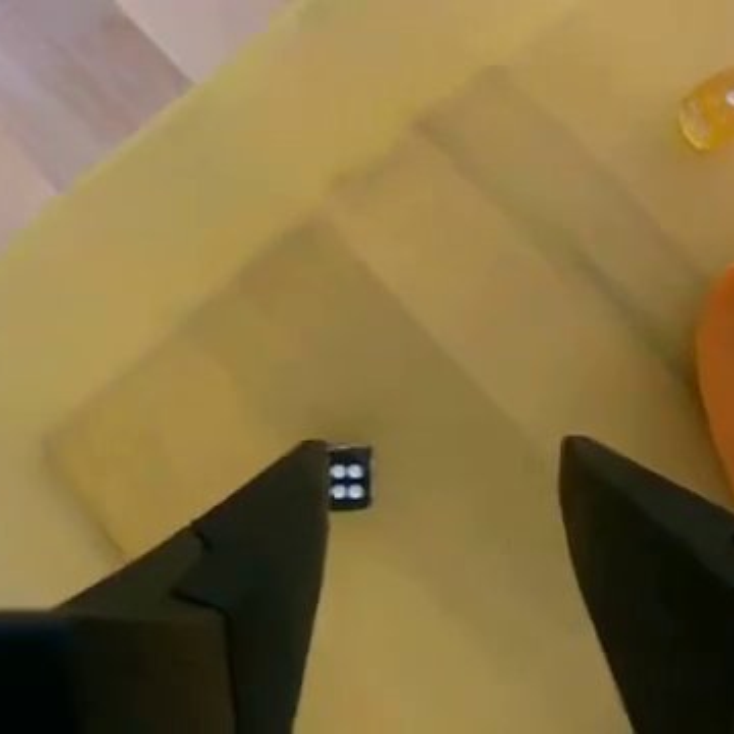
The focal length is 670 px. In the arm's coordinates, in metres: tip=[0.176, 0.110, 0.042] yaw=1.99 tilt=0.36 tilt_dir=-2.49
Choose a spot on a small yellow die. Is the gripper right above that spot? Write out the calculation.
Small yellow die: pixel (718, 109)
Going straight down, the gripper lands at: (460, 435)
Offset right in the image ≈ 0.061 m
Offset up in the image ≈ 0.078 m
Image right, in the arm's axes = (cos(yaw), sin(yaw)) = (cos(1.99), sin(1.99)) = (-0.407, 0.913)
Image up, in the arm's axes = (-sin(yaw), cos(yaw)) = (-0.913, -0.407)
Move = offset right · image right + offset up · image up = 0.061 · (-0.407, 0.913) + 0.078 · (-0.913, -0.407) = (-0.096, 0.024) m
Target = tip + move = (0.176, 0.110) + (-0.096, 0.024) = (0.080, 0.134) m
Length of the move = √((-0.096)² + 0.024²) = 0.099 m
Lined up (within 0.02 m)? 0.099 ≥ 0.02, so no
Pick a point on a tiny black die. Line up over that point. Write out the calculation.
Tiny black die: pixel (349, 484)
Going straight down, the gripper lands at: (460, 435)
Offset right in the image ≈ -0.026 m
Offset up in the image ≈ -0.011 m
Image right, in the arm's axes = (cos(yaw), sin(yaw)) = (cos(1.99), sin(1.99)) = (-0.407, 0.913)
Image up, in the arm's axes = (-sin(yaw), cos(yaw)) = (-0.913, -0.407)
Move = offset right · image right + offset up · image up = -0.026 · (-0.407, 0.913) + (-0.011) · (-0.913, -0.407) = (0.021, -0.019) m
Target = tip + move = (0.176, 0.110) + (0.021, -0.019) = (0.197, 0.091) m
Length of the move = √(0.021² + (-0.019)²) = 0.028 m
Lined up before the move (within 0.02 m)? 0.028 ≥ 0.02, so no
